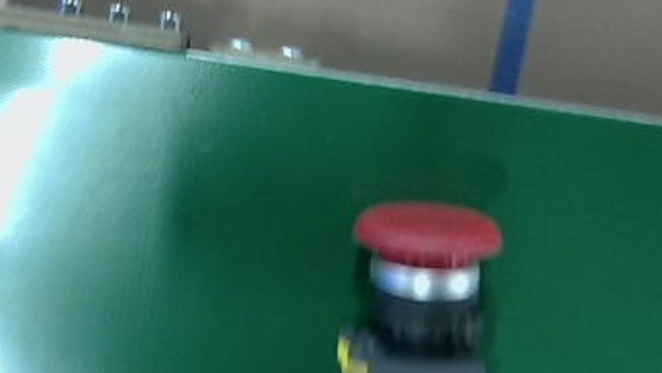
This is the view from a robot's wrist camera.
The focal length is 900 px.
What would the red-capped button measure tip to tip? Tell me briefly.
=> 4.2 centimetres.
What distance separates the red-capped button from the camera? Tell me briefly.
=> It's roughly 25.2 centimetres from the lens.
